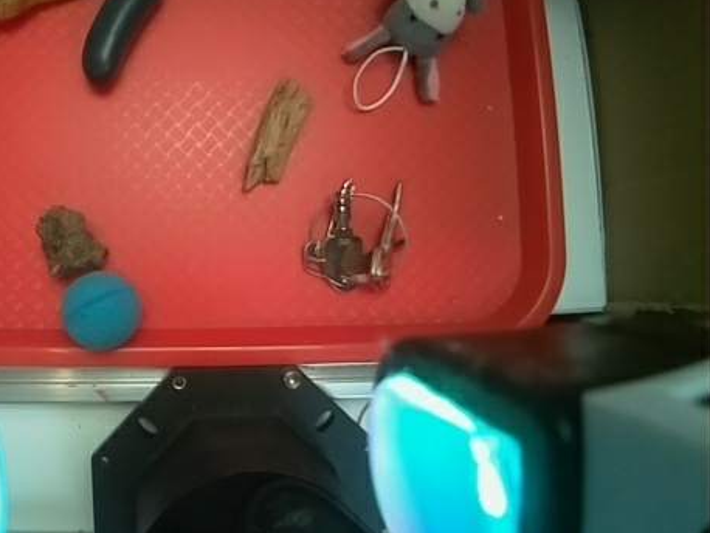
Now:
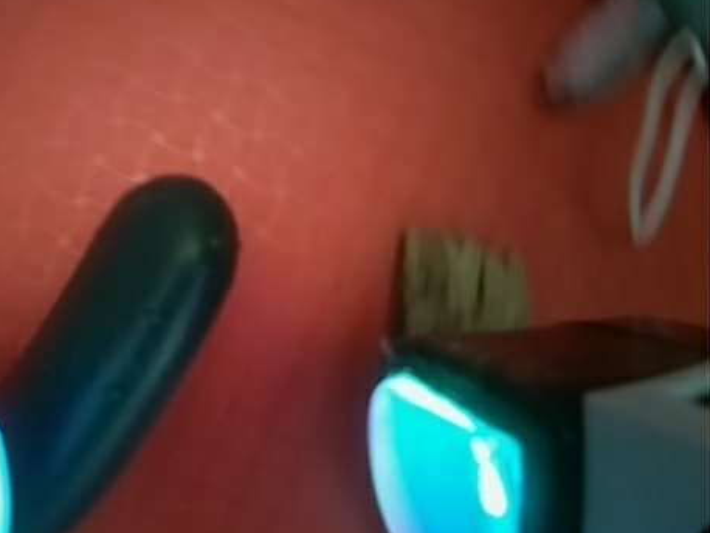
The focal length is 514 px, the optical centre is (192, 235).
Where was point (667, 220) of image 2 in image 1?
[380, 115]
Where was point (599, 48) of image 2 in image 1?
[363, 43]
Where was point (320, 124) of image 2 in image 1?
[266, 40]
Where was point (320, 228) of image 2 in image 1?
[255, 70]
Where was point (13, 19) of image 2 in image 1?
out of view
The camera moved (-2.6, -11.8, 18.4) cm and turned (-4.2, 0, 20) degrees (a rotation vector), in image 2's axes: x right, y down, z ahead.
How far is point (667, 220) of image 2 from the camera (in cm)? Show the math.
Same point in image 1: (380, 115)
Lens distortion: too large to triangulate
Depth ≈ 9.8 cm
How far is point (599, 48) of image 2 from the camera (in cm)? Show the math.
Same point in image 1: (363, 43)
Lens distortion: too large to triangulate
Depth ≈ 8.8 cm
